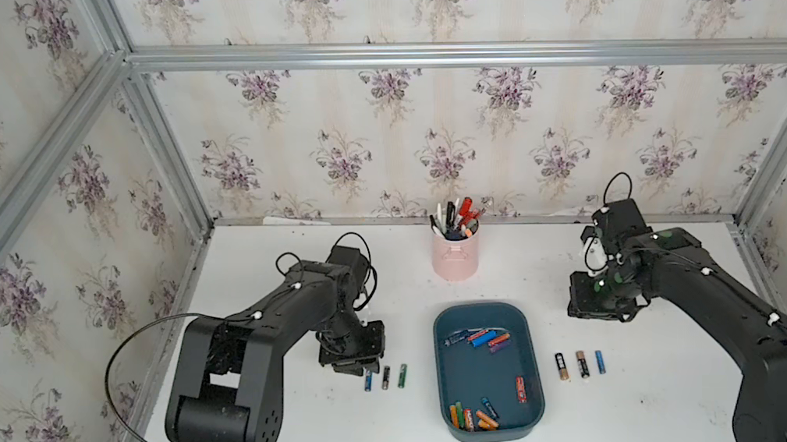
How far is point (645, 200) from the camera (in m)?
1.25
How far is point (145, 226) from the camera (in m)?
1.07
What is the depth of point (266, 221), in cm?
124.1
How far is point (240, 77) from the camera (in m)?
1.01
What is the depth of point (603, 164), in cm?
118.2
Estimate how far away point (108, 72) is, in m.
0.89
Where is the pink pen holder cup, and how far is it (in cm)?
(454, 262), 109.6 cm
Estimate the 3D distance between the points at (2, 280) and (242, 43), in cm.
51.4
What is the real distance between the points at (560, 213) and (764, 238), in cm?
44.0
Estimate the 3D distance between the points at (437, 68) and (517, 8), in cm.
17.3
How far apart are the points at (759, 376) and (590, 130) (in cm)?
71.0
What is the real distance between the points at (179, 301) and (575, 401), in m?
0.80
